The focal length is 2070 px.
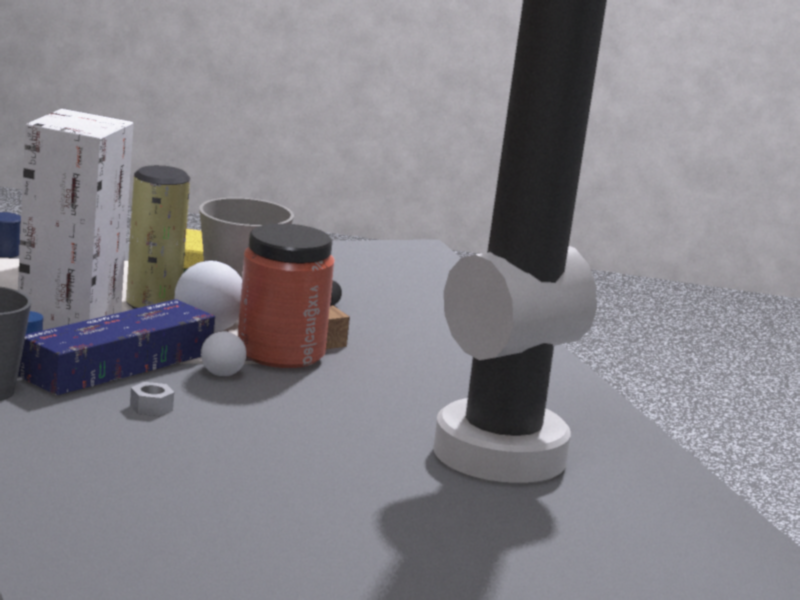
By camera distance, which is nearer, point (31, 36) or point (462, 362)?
point (462, 362)

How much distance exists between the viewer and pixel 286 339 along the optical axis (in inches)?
72.92

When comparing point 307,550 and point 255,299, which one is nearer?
point 307,550

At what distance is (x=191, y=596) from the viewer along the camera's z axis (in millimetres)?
1440

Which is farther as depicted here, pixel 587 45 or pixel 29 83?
pixel 29 83

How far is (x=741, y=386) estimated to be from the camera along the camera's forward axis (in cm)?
432.0

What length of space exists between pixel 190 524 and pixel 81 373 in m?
0.266

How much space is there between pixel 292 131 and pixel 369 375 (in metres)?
3.139

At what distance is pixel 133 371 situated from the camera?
5.937 ft

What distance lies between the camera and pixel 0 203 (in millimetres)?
4985

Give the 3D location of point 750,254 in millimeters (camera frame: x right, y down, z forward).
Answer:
(835, -108, 4918)

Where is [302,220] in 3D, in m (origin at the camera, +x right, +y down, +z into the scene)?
(-0.238, -0.194, 5.041)

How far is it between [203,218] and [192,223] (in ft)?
9.938

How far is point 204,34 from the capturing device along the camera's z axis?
4929 mm

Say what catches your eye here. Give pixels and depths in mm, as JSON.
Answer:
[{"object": "ball", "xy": [223, 353], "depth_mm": 1817}, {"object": "nut", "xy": [152, 399], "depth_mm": 1733}]

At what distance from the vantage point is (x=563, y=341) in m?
1.687

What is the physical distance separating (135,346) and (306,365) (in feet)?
0.539

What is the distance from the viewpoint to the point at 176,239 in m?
1.947
